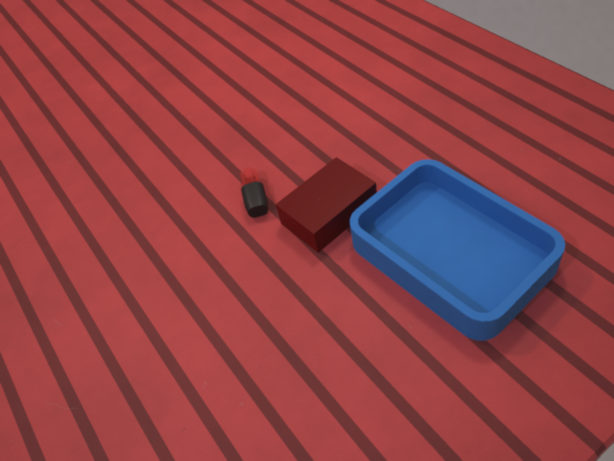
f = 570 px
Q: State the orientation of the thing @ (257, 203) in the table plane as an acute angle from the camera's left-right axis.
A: about 76 degrees
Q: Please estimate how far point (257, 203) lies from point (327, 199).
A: about 1.9 inches
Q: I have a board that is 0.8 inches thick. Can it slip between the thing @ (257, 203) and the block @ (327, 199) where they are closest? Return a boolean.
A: false
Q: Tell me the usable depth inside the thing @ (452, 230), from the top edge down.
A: about 0.6 inches
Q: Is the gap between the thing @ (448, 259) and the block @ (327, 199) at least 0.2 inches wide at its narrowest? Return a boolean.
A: true
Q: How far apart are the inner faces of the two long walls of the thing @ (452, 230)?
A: about 2.6 inches
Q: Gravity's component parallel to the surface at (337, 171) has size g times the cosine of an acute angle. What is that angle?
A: about 90 degrees
